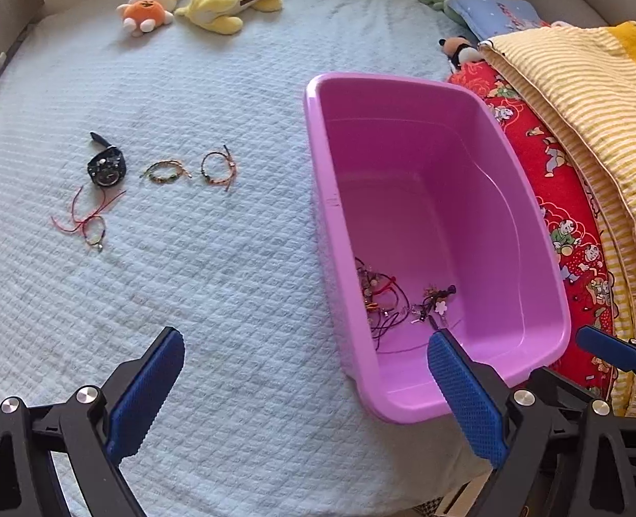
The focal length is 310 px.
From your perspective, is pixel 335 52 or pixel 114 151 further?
pixel 335 52

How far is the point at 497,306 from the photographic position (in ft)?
1.208

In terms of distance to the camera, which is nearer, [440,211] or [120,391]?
[120,391]

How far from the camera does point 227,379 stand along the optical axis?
1.202 feet

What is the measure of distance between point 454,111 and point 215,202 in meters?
0.369

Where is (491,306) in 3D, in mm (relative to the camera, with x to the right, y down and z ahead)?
(240, 68, 382)

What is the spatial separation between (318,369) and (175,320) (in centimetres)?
19.8

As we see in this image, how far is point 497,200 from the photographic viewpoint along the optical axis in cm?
35.7

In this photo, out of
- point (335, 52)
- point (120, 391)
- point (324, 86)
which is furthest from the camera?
point (335, 52)

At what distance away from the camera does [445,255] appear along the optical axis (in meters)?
0.467

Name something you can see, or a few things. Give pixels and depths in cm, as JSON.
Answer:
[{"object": "pale blue quilted bed", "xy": [205, 285], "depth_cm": 40.1}]

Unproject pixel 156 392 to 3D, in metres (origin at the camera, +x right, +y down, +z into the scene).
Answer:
(-0.053, 0.046, 0.088)

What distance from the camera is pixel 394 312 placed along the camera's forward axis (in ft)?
1.400

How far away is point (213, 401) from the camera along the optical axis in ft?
1.165

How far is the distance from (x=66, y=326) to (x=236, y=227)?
1.001 feet

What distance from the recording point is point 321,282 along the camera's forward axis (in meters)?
0.422

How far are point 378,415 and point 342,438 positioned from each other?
19.2 cm

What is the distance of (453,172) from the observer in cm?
43.2
